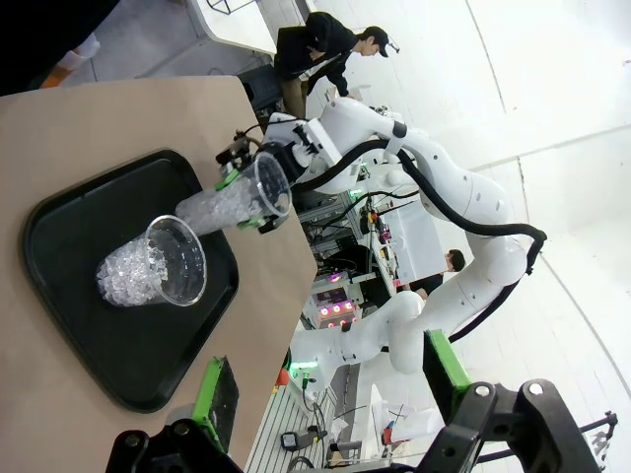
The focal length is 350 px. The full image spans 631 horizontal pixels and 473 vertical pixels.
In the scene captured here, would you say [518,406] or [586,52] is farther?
[586,52]

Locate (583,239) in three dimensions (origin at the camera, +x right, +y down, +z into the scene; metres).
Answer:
(3.388, -0.202, 3.776)

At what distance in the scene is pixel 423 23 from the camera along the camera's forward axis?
3.12 meters

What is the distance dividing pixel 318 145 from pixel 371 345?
58.2cm

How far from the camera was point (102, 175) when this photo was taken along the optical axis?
363 mm

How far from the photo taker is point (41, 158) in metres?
0.29

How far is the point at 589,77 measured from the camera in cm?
292.8

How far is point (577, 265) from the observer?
344.5 cm

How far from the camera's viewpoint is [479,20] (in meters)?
2.96

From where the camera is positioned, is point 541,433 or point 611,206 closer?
point 541,433

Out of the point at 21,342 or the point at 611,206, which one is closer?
the point at 21,342

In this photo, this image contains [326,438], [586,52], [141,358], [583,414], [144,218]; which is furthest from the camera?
[586,52]

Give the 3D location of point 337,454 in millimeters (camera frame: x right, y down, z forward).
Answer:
(51, 706, 1125)

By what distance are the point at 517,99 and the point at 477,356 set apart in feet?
9.30

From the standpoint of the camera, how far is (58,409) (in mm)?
251

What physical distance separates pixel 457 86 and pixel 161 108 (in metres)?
3.76

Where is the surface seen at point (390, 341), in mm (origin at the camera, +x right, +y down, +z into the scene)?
(171, 218, 872)

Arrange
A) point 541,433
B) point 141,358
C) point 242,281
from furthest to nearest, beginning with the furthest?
point 242,281 > point 141,358 > point 541,433

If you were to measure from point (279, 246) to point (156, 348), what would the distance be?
474mm

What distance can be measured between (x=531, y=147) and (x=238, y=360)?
4247 mm

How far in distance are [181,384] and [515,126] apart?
4241 millimetres

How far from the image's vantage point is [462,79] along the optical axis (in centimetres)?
336.8

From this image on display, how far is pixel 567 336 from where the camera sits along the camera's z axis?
2.71m
